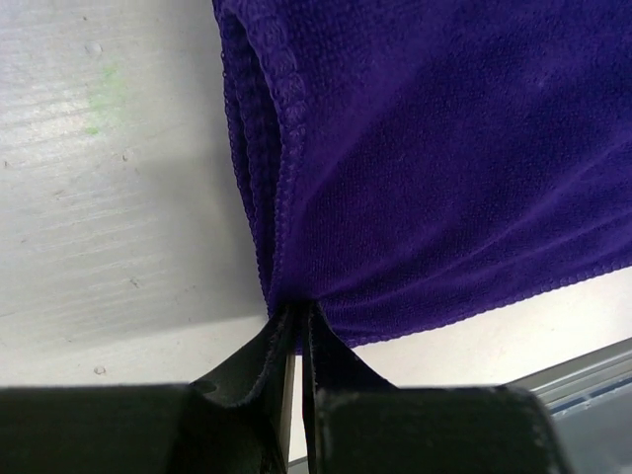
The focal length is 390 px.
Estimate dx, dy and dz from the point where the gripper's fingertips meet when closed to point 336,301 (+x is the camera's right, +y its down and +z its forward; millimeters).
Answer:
(13, -1, 0)

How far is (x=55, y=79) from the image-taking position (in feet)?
0.28

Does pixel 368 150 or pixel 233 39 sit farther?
pixel 368 150

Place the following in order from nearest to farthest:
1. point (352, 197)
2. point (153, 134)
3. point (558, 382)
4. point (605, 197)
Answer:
point (153, 134) → point (352, 197) → point (605, 197) → point (558, 382)

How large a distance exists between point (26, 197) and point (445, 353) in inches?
8.07

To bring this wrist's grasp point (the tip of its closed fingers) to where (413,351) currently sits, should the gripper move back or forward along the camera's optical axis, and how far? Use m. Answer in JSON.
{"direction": "forward", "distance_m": 0.058}

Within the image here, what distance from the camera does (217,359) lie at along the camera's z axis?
16.1cm

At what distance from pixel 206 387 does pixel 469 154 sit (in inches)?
4.17

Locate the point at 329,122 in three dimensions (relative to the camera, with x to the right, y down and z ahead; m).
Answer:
(0.002, -0.031, 0.101)

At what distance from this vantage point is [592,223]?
0.16m

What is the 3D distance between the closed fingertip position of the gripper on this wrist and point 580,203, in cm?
12.0

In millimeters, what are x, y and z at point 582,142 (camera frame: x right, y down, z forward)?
(92, -35, 135)

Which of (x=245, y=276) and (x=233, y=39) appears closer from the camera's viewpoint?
(x=233, y=39)

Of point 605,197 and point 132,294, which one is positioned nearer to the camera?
point 132,294

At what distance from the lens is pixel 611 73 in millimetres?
122

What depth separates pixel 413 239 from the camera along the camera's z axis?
0.14 m

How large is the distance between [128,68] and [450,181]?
100 mm

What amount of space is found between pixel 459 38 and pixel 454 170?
0.04m

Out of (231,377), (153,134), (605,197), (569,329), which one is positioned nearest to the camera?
(231,377)

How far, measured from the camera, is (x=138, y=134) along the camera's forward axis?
0.315ft

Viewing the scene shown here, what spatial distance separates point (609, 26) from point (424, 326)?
126 mm

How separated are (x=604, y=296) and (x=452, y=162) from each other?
0.605 ft

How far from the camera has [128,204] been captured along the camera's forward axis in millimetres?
107

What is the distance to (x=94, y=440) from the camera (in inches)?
1.20

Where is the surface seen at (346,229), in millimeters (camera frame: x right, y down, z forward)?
(8, -4, 128)

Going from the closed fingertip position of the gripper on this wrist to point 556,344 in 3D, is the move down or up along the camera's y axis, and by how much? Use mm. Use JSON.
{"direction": "down", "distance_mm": 47}

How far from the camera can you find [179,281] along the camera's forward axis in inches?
5.08
